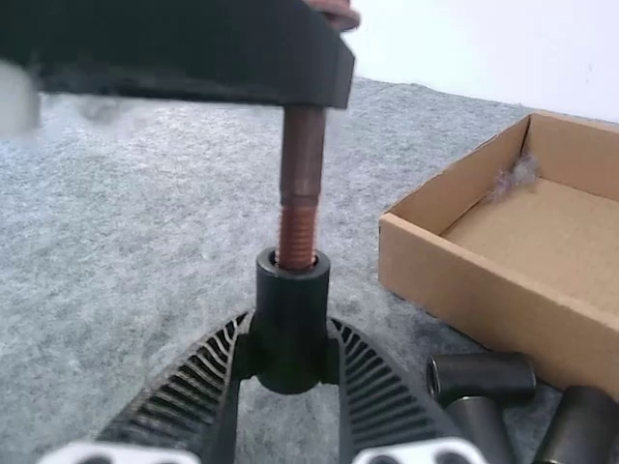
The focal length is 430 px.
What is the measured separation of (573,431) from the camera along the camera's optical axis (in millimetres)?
139

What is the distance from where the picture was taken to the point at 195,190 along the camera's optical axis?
12.16 inches

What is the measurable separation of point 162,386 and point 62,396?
0.387ft

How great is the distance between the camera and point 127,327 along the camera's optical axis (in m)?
0.207

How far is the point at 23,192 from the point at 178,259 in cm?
16.0

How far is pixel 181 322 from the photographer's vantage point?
0.208 meters

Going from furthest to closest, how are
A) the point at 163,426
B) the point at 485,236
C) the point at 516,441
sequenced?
1. the point at 485,236
2. the point at 516,441
3. the point at 163,426

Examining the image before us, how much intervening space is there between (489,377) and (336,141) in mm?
245

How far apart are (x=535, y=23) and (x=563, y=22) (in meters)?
0.022

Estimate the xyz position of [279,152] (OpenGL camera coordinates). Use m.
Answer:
(-0.032, 0.065, -0.351)

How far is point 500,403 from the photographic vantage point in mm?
161

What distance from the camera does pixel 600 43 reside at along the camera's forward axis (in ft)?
1.126

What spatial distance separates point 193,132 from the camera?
0.395 metres

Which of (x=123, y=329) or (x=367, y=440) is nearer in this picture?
(x=367, y=440)

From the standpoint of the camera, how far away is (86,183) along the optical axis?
1.074 feet

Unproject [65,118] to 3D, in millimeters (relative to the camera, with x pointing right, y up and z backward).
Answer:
(-257, 116, -443)

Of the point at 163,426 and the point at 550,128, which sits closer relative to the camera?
the point at 163,426

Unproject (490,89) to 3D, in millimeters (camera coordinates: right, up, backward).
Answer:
(162, 136, -414)

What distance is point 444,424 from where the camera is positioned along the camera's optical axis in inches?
3.30

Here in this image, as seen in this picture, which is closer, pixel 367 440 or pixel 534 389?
pixel 367 440

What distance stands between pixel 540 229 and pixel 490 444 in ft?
0.471

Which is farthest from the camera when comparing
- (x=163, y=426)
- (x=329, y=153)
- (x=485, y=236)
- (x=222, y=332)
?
(x=329, y=153)

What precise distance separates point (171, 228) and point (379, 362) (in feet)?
0.666
